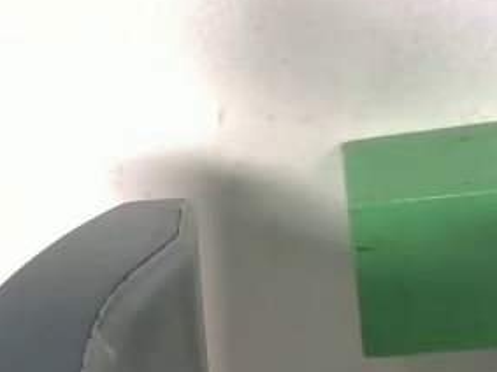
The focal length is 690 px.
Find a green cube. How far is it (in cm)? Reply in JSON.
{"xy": [448, 234], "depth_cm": 14.0}
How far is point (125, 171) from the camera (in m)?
0.186
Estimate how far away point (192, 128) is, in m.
0.178
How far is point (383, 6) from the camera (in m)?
0.157
